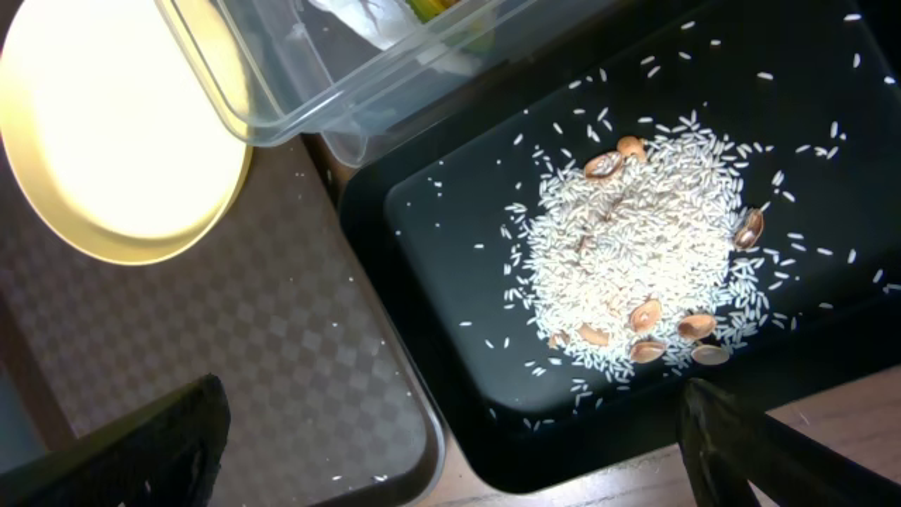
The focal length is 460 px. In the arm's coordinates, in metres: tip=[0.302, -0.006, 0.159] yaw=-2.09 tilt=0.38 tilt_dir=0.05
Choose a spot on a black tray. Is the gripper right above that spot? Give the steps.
Black tray: at (437, 280)
Where the gripper would land: (511, 281)
Offset right in the image ≈ -0.043 m
Offset up in the image ≈ -0.001 m
Image right, in the arm's axes = (cos(yaw), sin(yaw)) = (cos(-2.09), sin(-2.09)) = (-0.496, -0.868)
Image up, in the arm's axes = (-sin(yaw), cos(yaw)) = (0.868, -0.496)
Move = offset right × image right + offset up × image up = -0.043 × (-0.496, -0.868) + (-0.001) × (0.868, -0.496) = (0.020, 0.038) m
Target = tip + move = (0.302, -0.006) + (0.020, 0.038) = (0.322, 0.032) m
Distance to move = √(0.020² + 0.038²) = 0.043 m
Lined up (within 0.02 m)? 0.043 ≥ 0.02, so no
